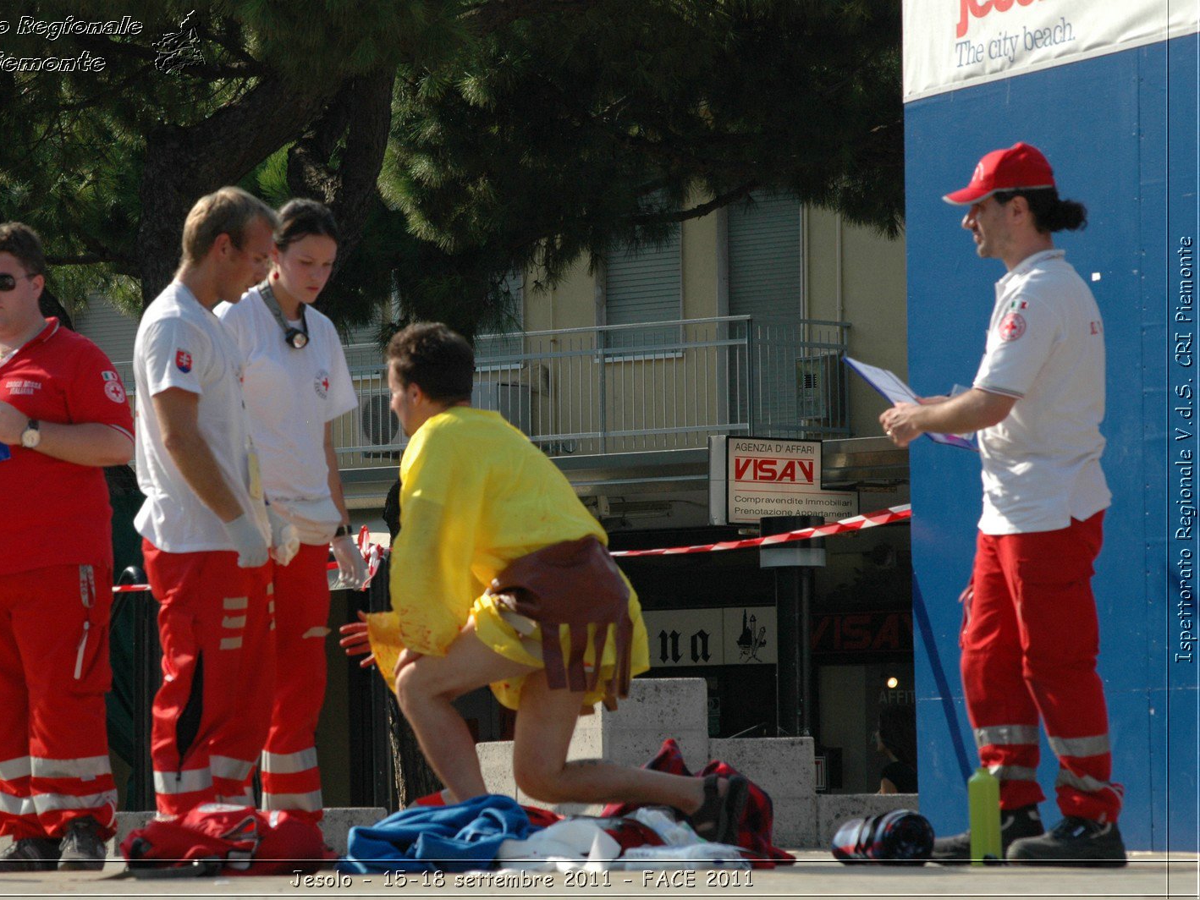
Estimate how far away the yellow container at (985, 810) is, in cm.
984.4
